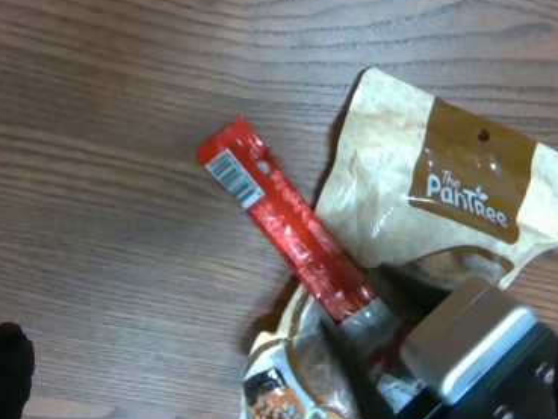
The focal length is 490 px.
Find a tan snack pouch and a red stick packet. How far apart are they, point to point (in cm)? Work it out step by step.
Tan snack pouch: at (451, 200), depth: about 26.7 cm
Red stick packet: at (235, 156), depth: about 27.0 cm
Offset in the image plane: about 12.0 cm
Depth offset = 27.0 - 26.7 = 0.3 cm
Total distance = sqrt(offset in the image plane^2 + depth offset^2) = sqrt(12.0^2 + 0.3^2) = 12.0 cm
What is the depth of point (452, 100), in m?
0.282
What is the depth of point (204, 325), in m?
0.299
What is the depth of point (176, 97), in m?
0.265
